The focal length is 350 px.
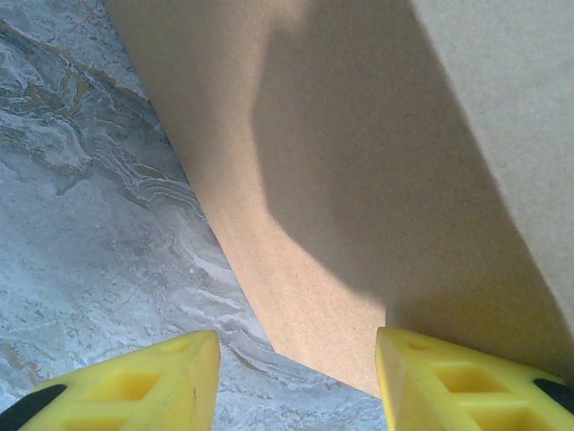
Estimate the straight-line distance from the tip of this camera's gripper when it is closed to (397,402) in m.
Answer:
0.028

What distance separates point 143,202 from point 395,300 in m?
0.144

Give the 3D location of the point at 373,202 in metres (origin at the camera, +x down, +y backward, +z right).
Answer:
(-0.003, -0.076, 0.018)

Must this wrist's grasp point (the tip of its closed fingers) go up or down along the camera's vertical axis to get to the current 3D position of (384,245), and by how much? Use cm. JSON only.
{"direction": "up", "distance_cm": 2.8}

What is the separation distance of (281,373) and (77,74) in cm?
19.5

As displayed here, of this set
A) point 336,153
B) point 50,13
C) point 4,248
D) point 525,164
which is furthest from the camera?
point 50,13

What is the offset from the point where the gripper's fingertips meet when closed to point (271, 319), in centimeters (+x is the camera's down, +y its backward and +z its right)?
(1.8, -8.7, -1.2)

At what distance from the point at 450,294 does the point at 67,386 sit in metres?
0.075

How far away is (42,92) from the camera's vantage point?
0.170 metres

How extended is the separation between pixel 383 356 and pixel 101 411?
0.061 meters

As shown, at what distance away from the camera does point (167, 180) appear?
0.191m

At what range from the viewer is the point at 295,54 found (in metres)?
0.072

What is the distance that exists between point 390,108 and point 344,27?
0.016m

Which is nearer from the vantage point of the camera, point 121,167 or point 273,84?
point 273,84

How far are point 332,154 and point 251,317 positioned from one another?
0.144 meters

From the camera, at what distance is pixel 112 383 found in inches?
2.71

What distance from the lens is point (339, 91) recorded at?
0.068 metres

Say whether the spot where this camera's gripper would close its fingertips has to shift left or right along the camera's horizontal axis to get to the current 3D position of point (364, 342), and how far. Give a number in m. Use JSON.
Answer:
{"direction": "right", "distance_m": 0.022}

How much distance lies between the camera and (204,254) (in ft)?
0.635

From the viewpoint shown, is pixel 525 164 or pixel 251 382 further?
pixel 251 382

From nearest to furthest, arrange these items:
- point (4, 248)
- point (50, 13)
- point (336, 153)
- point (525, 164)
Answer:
point (525, 164)
point (336, 153)
point (4, 248)
point (50, 13)

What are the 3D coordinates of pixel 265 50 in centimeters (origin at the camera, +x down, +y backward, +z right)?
(-3.7, -7.9, -0.6)

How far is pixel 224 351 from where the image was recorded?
0.190m

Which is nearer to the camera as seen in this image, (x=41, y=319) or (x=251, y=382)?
(x=41, y=319)

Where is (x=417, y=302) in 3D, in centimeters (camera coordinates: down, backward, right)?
(2.0, -8.0, 2.9)

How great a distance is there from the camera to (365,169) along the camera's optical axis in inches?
2.87

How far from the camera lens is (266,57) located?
80mm
